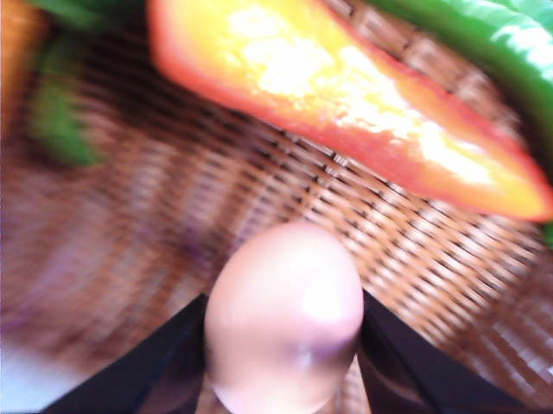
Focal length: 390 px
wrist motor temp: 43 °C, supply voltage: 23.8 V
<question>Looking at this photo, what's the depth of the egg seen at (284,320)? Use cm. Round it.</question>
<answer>8</answer>
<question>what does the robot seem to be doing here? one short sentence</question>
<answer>It seems to be picking up or placing a pale egg-shaped object at a woven basket.</answer>
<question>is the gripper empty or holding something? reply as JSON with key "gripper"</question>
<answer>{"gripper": "holding something"}</answer>
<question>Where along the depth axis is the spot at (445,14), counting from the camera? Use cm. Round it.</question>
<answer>10</answer>
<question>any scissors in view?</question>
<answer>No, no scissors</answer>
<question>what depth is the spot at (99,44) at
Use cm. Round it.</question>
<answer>13</answer>
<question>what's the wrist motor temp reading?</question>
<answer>43 °C</answer>
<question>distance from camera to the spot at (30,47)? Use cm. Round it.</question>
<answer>11</answer>
